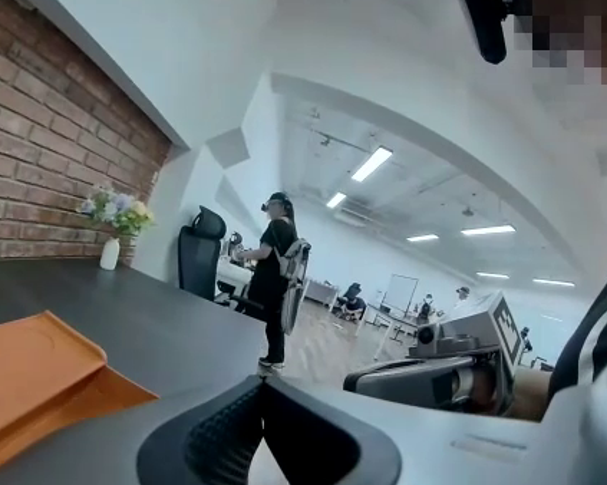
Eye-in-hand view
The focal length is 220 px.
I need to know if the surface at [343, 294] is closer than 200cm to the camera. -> No
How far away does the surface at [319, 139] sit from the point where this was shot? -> ~328.0cm
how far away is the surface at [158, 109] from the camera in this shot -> ~64.9cm
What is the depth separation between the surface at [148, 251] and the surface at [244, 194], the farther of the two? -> ~126.5cm
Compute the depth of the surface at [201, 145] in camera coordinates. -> ~99.2cm
